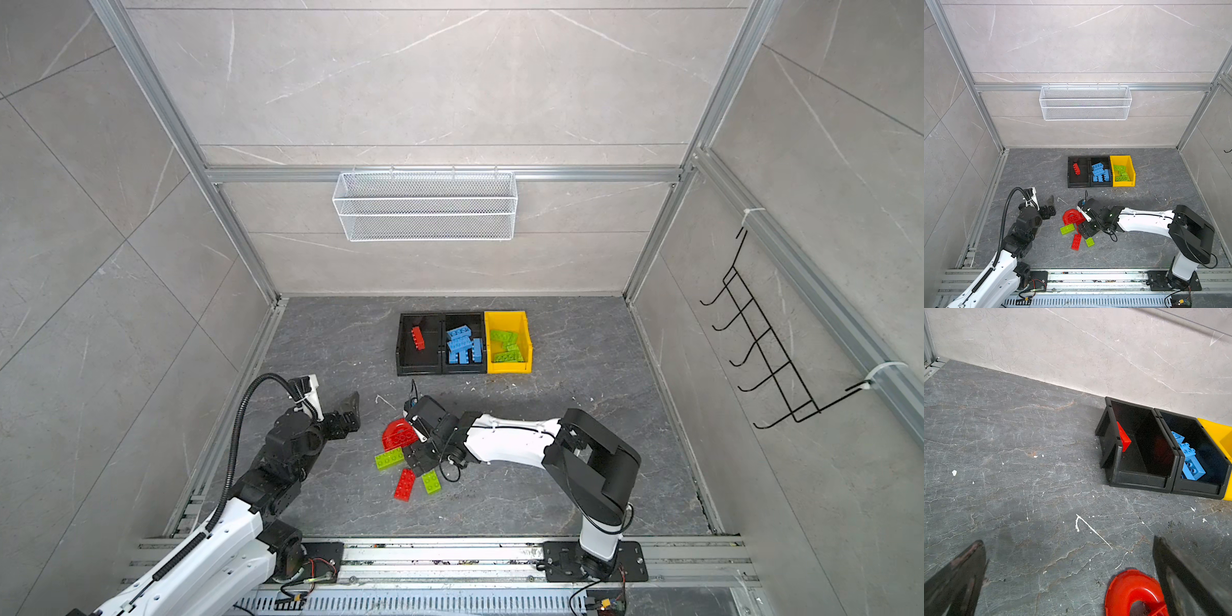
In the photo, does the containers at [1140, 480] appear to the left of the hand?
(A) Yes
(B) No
(B)
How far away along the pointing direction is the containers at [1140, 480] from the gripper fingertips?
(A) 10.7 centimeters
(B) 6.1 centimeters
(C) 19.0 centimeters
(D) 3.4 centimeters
(C)
